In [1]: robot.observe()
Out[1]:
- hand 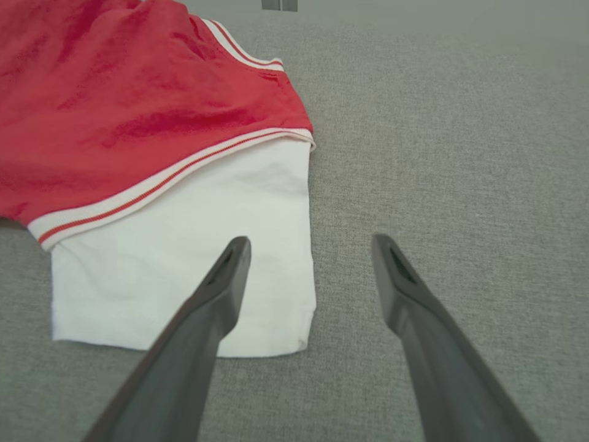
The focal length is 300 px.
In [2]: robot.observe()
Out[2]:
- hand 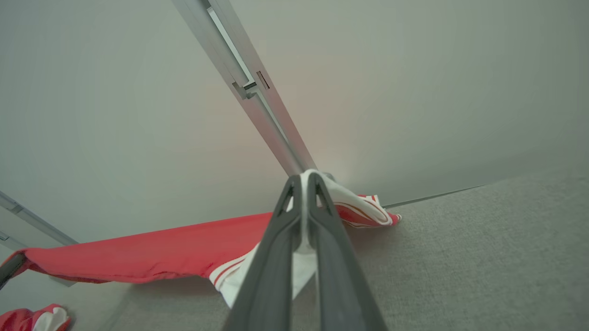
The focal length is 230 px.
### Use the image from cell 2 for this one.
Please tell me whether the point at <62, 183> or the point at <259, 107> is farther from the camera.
point at <62, 183>

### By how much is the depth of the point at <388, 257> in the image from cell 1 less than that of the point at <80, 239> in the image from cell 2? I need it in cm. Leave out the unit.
79.5

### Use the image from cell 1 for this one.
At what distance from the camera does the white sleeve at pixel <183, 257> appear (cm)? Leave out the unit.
15.9

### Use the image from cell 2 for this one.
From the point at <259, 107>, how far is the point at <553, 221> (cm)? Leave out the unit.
42.8

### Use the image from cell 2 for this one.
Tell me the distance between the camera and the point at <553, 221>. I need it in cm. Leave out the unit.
19.0

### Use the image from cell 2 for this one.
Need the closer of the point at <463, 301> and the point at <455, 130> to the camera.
point at <463, 301>

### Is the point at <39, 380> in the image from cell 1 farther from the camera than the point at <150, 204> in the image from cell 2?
no

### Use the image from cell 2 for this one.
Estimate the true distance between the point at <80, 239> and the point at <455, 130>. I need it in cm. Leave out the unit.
127.8

